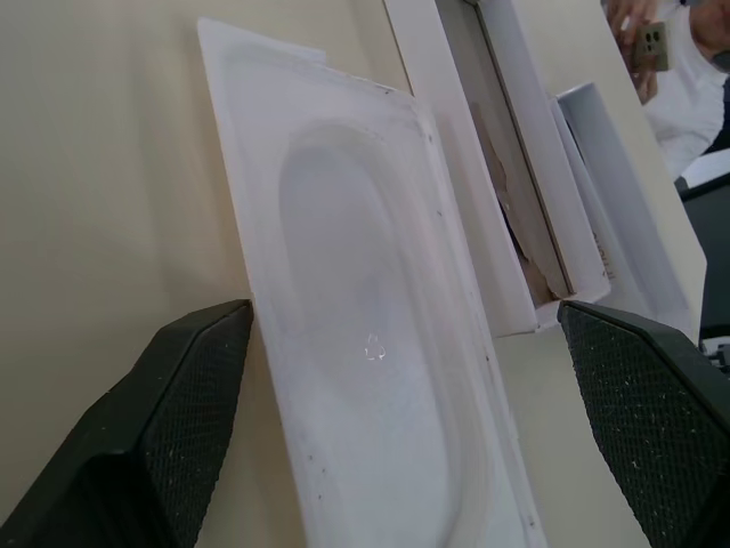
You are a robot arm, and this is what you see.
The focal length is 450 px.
What's the range from the camera to the surface at (471, 34)? approximately 0.235 metres
Camera-to-surface at (423, 441) range? approximately 0.131 metres
The surface at (384, 349): less than 0.17 metres from camera? yep
